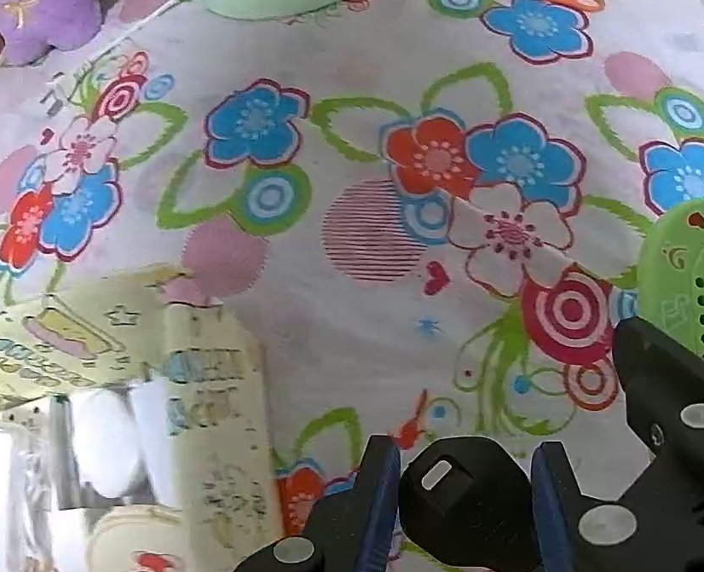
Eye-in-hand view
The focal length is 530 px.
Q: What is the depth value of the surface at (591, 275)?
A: Around 26cm.
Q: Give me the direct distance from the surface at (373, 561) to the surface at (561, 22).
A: Around 40cm.
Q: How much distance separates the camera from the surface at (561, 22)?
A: Around 35cm.
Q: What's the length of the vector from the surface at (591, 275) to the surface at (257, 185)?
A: Around 20cm.
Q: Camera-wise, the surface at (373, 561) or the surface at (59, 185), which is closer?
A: The surface at (373, 561).
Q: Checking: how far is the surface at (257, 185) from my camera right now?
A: Around 32cm.
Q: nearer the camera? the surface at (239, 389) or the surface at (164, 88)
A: The surface at (239, 389).
